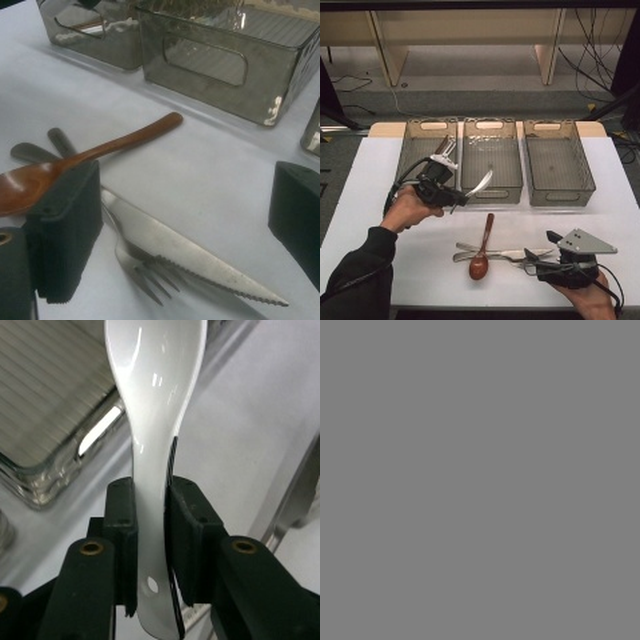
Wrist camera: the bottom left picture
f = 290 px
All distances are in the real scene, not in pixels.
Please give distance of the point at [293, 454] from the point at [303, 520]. roughly 6.1 centimeters
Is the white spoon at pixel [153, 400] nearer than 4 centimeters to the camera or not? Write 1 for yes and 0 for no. 0
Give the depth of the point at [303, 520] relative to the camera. I'd estimate 25.4 centimeters.
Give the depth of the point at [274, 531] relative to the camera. That's 22.6 centimeters.
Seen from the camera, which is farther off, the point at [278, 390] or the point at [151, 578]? The point at [278, 390] is the farther one.
